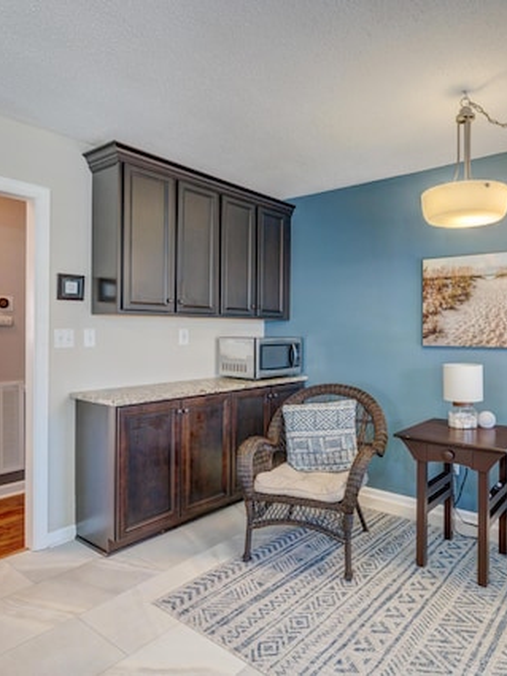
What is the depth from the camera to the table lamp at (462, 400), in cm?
265.6
